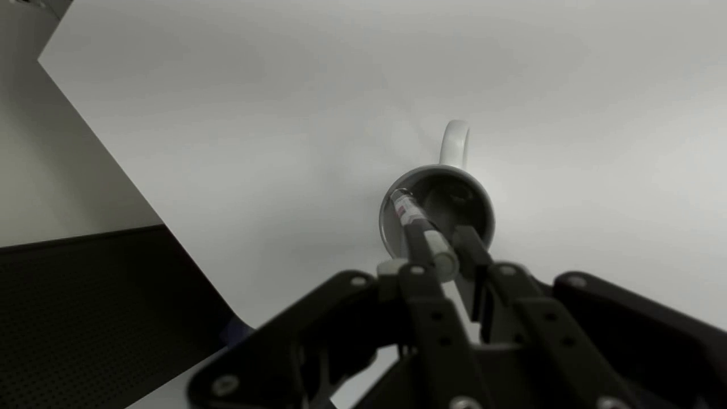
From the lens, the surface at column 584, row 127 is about 38 cm away.
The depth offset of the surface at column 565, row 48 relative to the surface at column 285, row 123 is -9 cm.
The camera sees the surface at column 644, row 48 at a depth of 36 cm.
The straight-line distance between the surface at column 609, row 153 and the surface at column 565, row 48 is 10 cm.
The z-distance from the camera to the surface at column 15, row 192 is 81 cm.
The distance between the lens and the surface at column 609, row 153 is 38 cm.
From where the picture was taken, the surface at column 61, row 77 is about 58 cm away.
